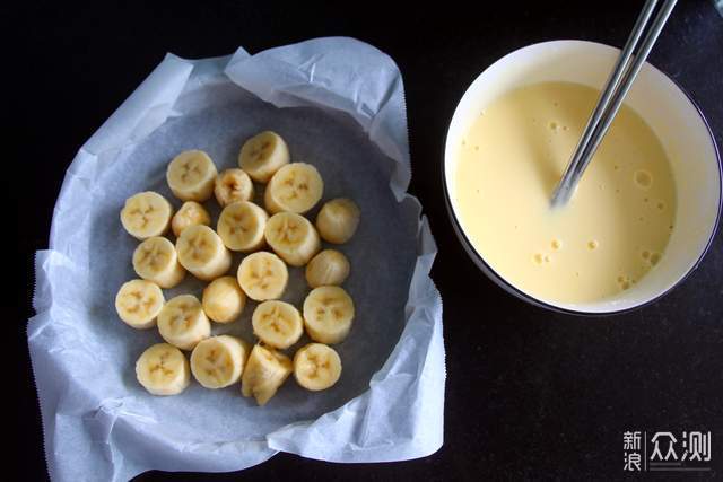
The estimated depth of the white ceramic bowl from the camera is 67.1 cm.
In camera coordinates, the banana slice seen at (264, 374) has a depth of 67.2 cm.
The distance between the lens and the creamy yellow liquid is 67.0 cm.
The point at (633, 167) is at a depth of 67.9 cm.
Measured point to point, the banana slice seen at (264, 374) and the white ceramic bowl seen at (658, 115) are 27.7 cm apart.
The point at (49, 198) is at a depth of 71.8 cm.
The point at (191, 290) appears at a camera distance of 71.6 cm.
